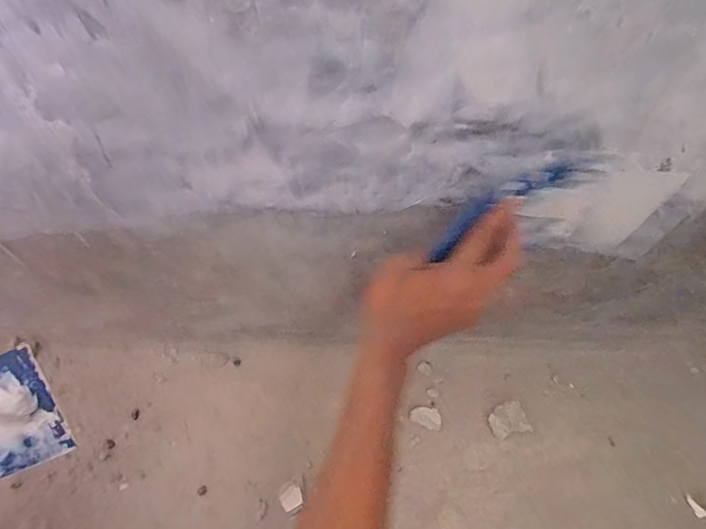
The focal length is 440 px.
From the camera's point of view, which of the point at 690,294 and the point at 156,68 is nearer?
the point at 156,68

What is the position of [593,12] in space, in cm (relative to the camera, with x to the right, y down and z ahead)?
(13.3, -14.0, 23.7)

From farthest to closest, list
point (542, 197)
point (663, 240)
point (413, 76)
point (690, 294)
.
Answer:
point (690, 294) > point (663, 240) > point (542, 197) > point (413, 76)

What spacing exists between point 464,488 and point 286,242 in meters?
0.332

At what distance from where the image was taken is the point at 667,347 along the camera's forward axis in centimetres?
54.2

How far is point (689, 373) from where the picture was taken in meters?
0.539

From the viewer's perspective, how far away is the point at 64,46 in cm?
27.0

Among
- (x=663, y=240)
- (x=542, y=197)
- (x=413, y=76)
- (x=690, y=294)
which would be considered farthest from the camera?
(x=690, y=294)

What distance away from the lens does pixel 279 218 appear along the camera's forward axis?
0.387 metres

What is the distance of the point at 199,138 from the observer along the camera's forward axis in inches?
12.59

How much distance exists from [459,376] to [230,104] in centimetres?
42.8

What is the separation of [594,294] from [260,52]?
1.302 feet

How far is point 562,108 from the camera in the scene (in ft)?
0.933

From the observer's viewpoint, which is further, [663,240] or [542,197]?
[663,240]

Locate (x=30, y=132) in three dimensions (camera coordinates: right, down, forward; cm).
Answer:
(-24.2, -9.9, 32.5)

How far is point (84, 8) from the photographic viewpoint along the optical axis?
0.250 m

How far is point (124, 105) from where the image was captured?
301 millimetres

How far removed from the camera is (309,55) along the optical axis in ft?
0.867

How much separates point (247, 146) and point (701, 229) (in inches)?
15.03

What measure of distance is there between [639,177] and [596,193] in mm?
31

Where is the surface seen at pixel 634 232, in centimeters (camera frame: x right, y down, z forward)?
(24.5, -2.8, 37.8)

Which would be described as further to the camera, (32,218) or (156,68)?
(32,218)

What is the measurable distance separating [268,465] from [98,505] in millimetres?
199
